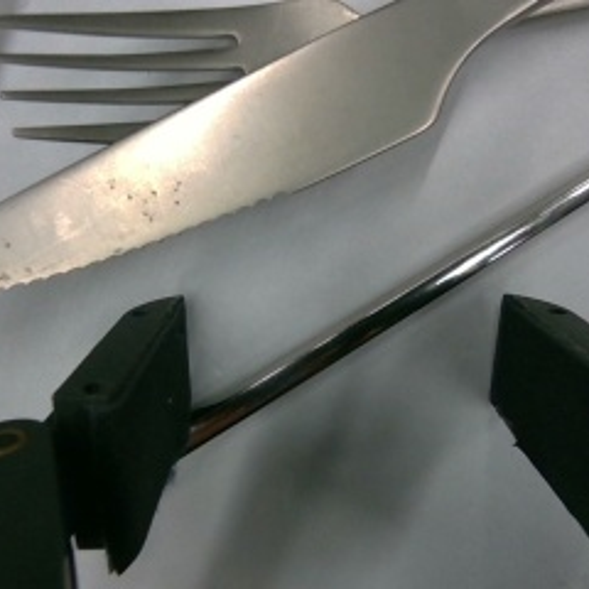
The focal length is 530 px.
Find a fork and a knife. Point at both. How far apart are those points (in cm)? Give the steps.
Fork: pixel (254, 33), depth ≈ 9.8 cm
Knife: pixel (271, 136), depth ≈ 8.2 cm
Gap across the image ≈ 2.4 cm
Depth gap = 9.8 − 8.2 = 1.6 cm
Distance = √(gap across the image² + depth gap²) = √(2.4² + 1.6²) = 2.9 cm
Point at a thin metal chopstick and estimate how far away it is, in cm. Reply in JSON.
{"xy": [212, 418], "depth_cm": 10.6}
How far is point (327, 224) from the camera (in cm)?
10.2
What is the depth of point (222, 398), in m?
0.106
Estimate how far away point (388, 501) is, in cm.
10.8
